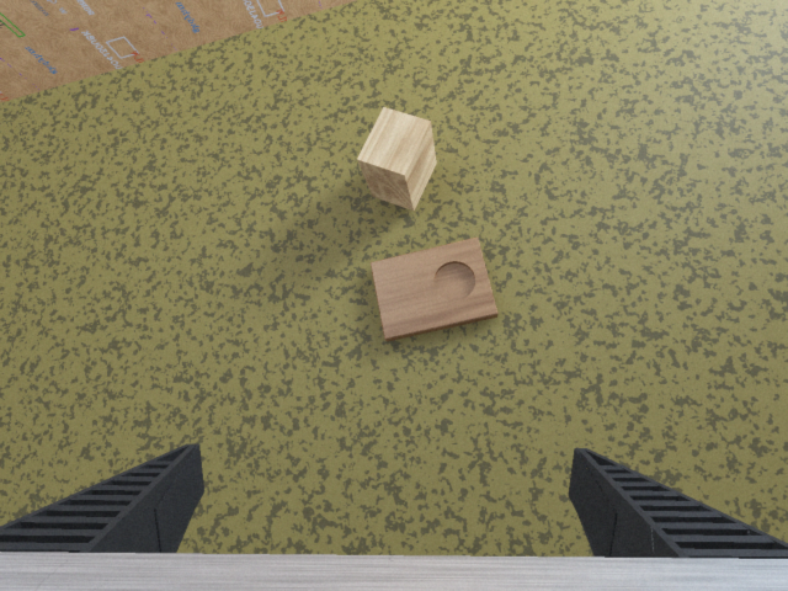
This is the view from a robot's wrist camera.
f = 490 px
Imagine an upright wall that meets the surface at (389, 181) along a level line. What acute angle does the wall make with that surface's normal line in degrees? 90
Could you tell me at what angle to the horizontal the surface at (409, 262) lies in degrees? 0
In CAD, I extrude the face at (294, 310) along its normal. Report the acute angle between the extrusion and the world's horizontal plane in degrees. 90
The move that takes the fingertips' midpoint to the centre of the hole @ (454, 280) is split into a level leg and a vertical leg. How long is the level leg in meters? 0.10
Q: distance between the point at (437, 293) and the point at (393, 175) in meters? 0.07
